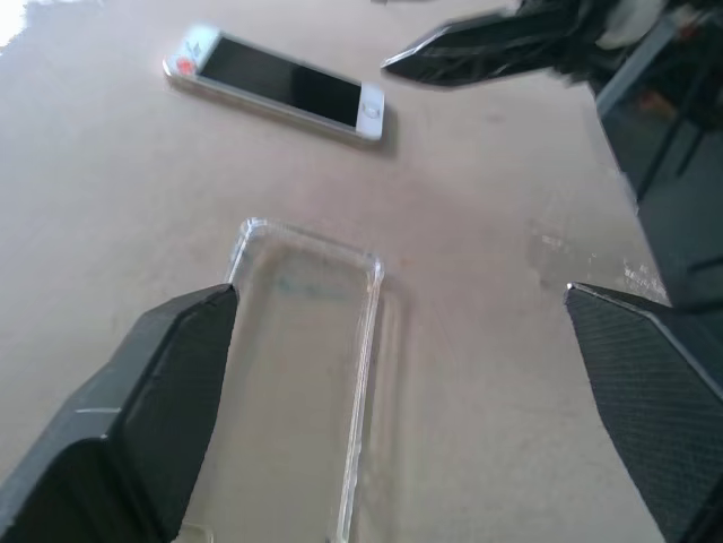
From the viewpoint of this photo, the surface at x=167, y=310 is 8 cm away.
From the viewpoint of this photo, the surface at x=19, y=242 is 16 cm away.
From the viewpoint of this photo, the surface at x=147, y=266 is 17 cm away.
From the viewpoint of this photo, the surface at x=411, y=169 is 26 cm away.
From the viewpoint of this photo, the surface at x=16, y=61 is 21 cm away.
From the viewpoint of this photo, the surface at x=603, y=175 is 33 cm away.
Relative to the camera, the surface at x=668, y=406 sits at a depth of 7 cm.
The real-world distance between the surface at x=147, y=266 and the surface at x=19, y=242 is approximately 4 cm.
